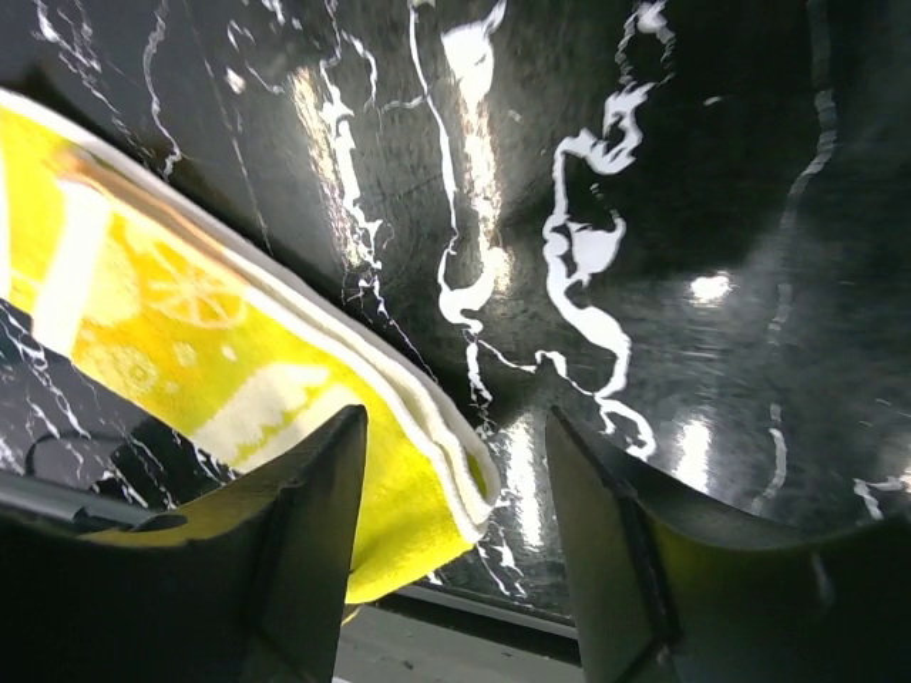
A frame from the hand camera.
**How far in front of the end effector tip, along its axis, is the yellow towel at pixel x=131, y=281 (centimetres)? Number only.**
8.6

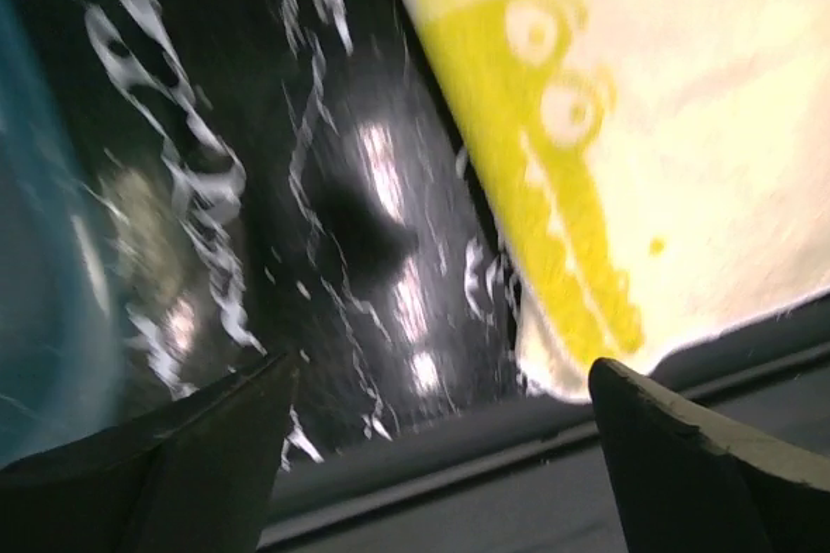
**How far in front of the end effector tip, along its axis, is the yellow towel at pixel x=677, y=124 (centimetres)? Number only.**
15.3

